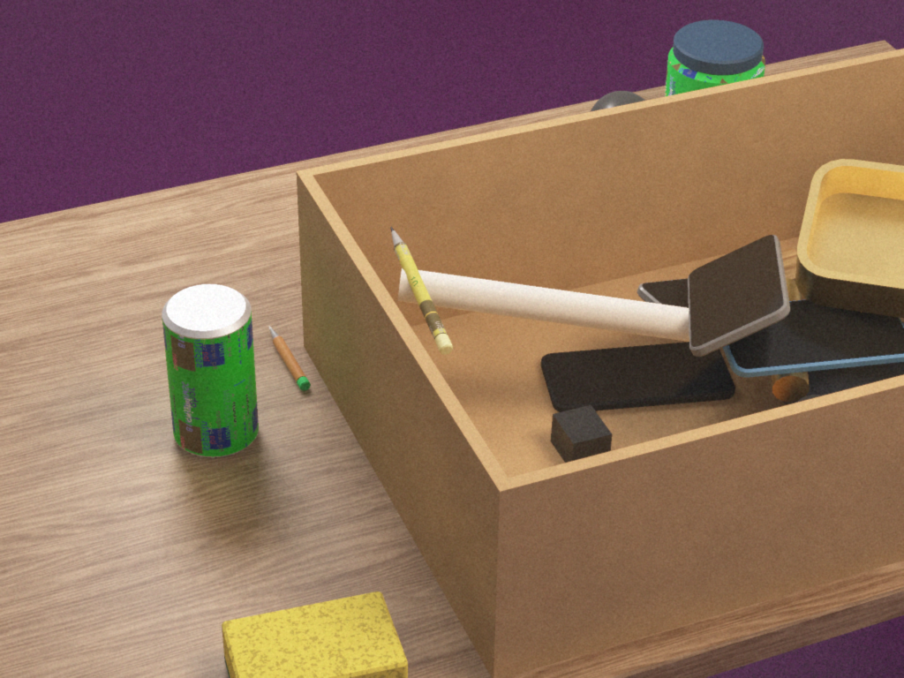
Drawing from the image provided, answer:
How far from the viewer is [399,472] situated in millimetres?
1436

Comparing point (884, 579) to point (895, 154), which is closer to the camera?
point (884, 579)

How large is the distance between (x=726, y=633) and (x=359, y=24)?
2368mm

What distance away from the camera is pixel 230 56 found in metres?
3.476

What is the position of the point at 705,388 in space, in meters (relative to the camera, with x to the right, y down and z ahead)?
(0.202, 0.040, 1.568)

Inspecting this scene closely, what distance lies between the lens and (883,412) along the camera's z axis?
1.326 m

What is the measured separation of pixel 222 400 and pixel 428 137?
0.504 metres

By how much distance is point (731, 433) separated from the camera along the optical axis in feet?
4.198

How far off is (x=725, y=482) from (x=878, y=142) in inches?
21.14

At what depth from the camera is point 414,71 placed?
11.294 feet

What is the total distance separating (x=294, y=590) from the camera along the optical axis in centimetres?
139.8

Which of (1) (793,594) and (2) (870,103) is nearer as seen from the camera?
(1) (793,594)

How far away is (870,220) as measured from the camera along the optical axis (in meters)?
1.526

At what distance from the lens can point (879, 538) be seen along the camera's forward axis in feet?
4.602

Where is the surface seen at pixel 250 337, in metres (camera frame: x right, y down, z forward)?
(-0.150, -0.001, 1.469)

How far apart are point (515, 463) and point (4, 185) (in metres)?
1.828

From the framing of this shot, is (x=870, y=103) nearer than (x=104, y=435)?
No
